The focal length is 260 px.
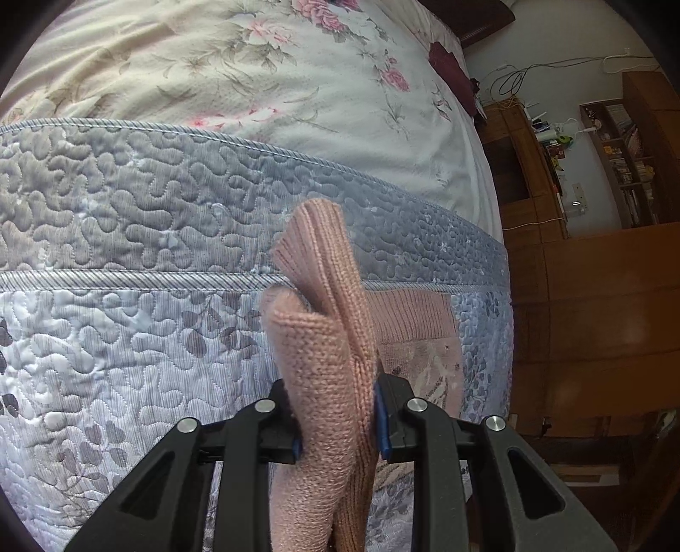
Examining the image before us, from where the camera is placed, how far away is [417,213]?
41.8cm

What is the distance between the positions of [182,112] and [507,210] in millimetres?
1872

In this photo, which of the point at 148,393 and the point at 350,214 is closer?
the point at 148,393

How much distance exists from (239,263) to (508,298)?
0.760m

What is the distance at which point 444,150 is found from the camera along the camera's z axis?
1.745ft

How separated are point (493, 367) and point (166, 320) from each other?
2.166 ft

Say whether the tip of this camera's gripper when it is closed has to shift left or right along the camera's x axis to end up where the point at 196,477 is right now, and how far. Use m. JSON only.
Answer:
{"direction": "left", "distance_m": 0.040}

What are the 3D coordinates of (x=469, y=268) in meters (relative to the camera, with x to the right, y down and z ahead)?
(0.285, -0.043, 0.521)

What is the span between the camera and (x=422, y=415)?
0.073 metres

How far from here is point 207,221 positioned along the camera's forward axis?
8.80 inches

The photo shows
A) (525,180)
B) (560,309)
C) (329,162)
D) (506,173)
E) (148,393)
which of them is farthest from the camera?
(506,173)

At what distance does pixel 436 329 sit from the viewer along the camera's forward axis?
0.380 m

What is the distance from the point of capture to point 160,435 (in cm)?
15.5

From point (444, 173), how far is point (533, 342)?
142.1cm

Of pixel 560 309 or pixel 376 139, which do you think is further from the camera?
pixel 560 309

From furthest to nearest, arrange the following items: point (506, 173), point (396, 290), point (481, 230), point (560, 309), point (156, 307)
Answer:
point (506, 173), point (560, 309), point (481, 230), point (396, 290), point (156, 307)

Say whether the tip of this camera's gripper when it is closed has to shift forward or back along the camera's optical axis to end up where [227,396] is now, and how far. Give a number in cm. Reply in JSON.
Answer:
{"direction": "forward", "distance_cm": 7.8}

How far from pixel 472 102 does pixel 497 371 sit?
1.078m

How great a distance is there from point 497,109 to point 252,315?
228.5cm

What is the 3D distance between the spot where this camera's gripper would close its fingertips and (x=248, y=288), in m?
0.152

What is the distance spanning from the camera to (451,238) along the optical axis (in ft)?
1.567

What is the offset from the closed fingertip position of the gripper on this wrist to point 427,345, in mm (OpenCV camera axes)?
(129, 49, 232)

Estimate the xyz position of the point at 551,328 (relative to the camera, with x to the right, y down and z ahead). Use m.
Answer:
(1.317, 0.246, 1.219)

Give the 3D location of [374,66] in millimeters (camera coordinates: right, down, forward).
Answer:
(75, -482, 408)

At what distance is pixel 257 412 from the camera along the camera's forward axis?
0.076 m

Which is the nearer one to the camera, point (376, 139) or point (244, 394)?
point (244, 394)

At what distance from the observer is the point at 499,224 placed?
29.87 inches
